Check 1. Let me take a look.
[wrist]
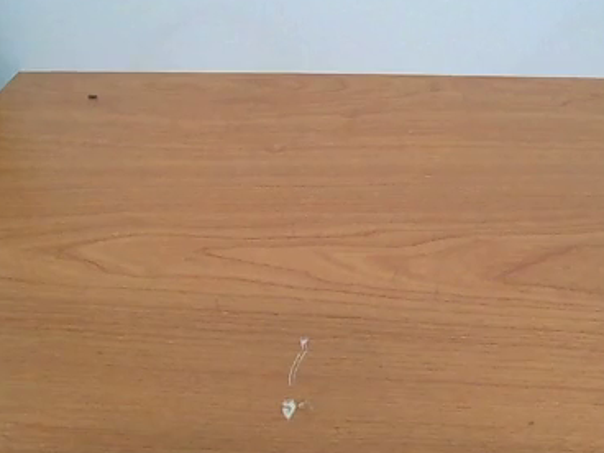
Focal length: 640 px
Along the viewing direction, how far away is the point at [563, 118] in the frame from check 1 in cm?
The depth of the point at [563, 118] in the frame from check 1 is 39.1 cm.
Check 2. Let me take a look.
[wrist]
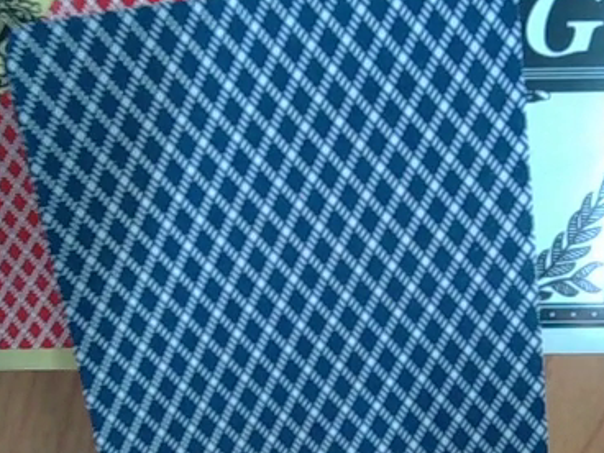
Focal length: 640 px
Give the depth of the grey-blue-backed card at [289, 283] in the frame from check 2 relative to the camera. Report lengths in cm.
Seen from the camera, the grey-blue-backed card at [289, 283] in the frame from check 2 lies at a depth of 8.3 cm.
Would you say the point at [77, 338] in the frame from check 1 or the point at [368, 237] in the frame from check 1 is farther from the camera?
Seen from the camera, of the point at [77, 338] in the frame from check 1 and the point at [368, 237] in the frame from check 1 the further one is the point at [368, 237] in the frame from check 1.
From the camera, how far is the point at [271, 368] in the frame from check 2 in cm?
The point at [271, 368] in the frame from check 2 has a depth from the camera of 8.5 cm.
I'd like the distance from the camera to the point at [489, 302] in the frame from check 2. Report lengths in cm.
The point at [489, 302] in the frame from check 2 appears at a camera distance of 8.2 cm.
